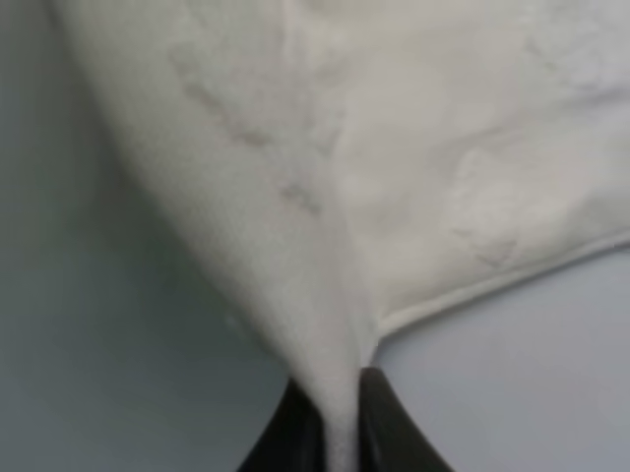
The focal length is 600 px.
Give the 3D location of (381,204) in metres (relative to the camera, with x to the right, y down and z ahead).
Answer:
(0.021, -0.011, 0.192)

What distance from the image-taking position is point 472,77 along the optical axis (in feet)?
0.633

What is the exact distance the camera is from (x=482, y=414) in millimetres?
210

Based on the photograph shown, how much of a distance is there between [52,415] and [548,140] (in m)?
0.184

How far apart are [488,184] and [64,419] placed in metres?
0.156

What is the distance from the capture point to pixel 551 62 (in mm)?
194

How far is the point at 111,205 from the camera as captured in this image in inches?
7.25

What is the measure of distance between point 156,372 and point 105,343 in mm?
18

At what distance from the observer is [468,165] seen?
194 mm

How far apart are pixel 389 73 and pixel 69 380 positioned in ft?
0.461

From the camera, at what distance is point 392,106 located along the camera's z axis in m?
0.191

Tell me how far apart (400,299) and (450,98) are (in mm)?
67

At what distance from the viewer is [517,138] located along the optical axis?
0.196 metres

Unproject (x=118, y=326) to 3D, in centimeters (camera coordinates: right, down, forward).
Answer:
(-6.3, 2.8, 19.1)

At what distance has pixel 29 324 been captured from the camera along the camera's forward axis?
188 millimetres

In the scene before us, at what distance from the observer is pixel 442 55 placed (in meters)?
0.191

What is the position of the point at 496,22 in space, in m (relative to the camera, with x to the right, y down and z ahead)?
(0.057, -0.069, 0.191)

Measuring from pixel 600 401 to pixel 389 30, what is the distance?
0.147 metres
